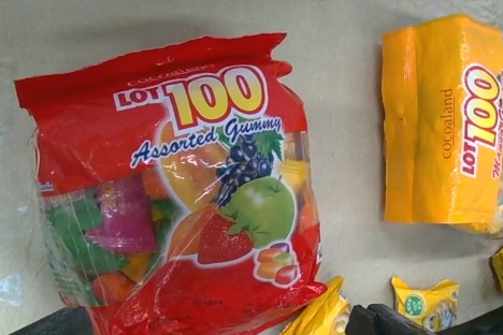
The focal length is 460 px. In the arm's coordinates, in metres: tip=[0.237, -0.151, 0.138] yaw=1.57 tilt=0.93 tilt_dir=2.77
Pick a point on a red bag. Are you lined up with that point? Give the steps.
Red bag: at (183, 232)
Going straight down, the gripper lands at: (160, 291)
Offset right in the picture ~ 0.004 m
Offset up in the picture ~ 0.028 m
Picture right, in the arm's axes = (cos(yaw), sin(yaw)) = (cos(1.57), sin(1.57)) = (0.001, 1.000)
Picture up, in the arm's axes = (-sin(yaw), cos(yaw)) = (-1.000, 0.001)
Move = offset right * picture right + offset up * picture up = 0.004 * (0.001, 1.000) + 0.028 * (-1.000, 0.001) = (-0.028, 0.004) m
Target = tip + move = (0.237, -0.151) + (-0.028, 0.004) = (0.209, -0.147) m
Distance to move = sqrt((-0.028)**2 + 0.004**2) = 0.028 m
Lined up (within 0.02 m)? 0.028 >= 0.02, so no
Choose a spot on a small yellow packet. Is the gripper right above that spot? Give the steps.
Small yellow packet: at (427, 305)
Going straight down, the gripper lands at: (160, 291)
Offset right in the picture ~ 0.212 m
Offset up in the picture ~ -0.023 m
Picture right, in the arm's axes = (cos(yaw), sin(yaw)) = (cos(1.57), sin(1.57)) = (0.001, 1.000)
Picture up, in the arm's axes = (-sin(yaw), cos(yaw)) = (-1.000, 0.001)
Move = offset right * picture right + offset up * picture up = 0.212 * (0.001, 1.000) + (-0.023) * (-1.000, 0.001) = (0.023, 0.212) m
Target = tip + move = (0.237, -0.151) + (0.023, 0.212) = (0.260, 0.061) m
Distance to move = sqrt(0.023**2 + 0.212**2) = 0.213 m
Lined up (within 0.02 m)? 0.213 >= 0.02, so no
